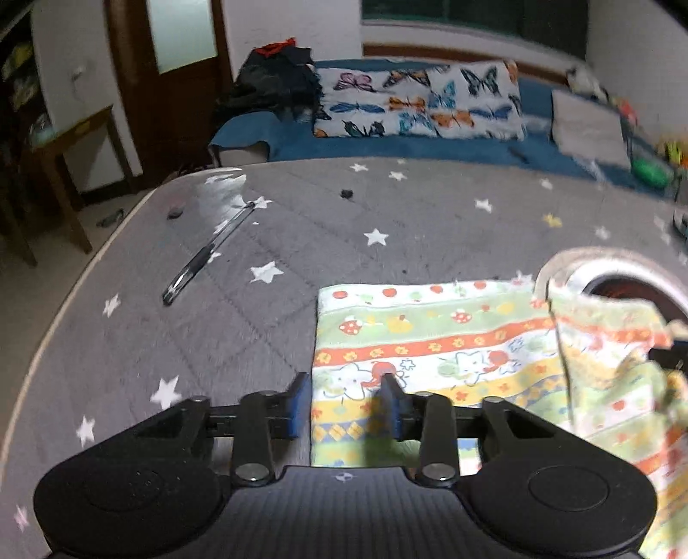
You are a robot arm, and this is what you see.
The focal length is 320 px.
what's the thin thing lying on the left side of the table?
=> a pen
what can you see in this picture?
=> a robot gripper is over a grey table with white stars, with a colourful striped cloth and a pen on it, and a blue sofa with a butterfly-print cushion behind.
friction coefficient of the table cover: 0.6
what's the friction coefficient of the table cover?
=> the table cover's friction coefficient is 0.6.
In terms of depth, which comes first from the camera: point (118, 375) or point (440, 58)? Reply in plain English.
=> Of point (118, 375) and point (440, 58), the camera is closer to point (118, 375).
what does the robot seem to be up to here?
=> folding or handling a cloth
